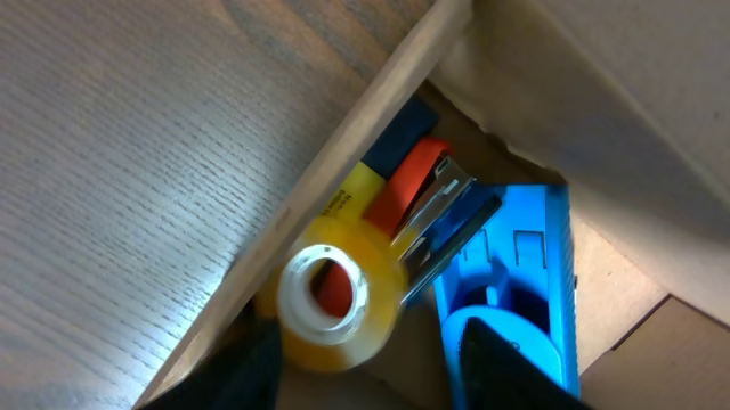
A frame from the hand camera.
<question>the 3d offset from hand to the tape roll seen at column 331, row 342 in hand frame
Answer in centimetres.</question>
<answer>Left: 1.3 centimetres, down: 3.7 centimetres and forward: 3.3 centimetres</answer>
